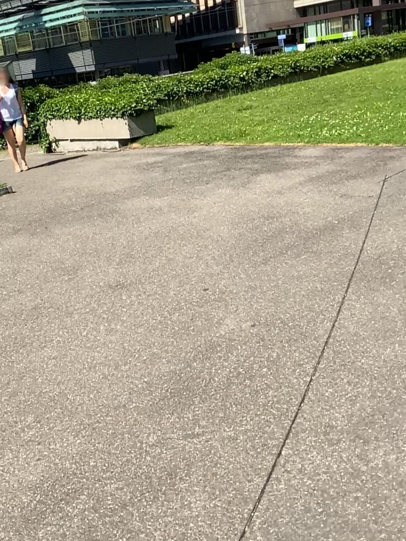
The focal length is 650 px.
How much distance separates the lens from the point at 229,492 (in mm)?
2172

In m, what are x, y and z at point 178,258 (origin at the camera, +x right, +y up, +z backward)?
(-0.17, 0.09, -4.50)

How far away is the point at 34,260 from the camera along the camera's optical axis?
16.0ft

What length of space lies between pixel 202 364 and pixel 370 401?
0.81 metres

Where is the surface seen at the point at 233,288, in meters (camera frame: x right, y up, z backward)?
(0.18, -0.11, -3.87)

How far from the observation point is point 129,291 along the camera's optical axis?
4066mm

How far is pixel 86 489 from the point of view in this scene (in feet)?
7.55

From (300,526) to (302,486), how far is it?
175mm

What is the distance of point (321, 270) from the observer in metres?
3.94

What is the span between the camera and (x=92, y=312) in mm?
3828

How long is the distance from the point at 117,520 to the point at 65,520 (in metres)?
0.18

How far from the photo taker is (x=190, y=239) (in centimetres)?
484

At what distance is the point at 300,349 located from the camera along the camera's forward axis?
3.04 metres

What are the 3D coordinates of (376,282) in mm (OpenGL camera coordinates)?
(962, -65, -3642)

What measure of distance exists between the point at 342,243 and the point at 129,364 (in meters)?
1.87

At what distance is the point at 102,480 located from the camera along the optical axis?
2.33m
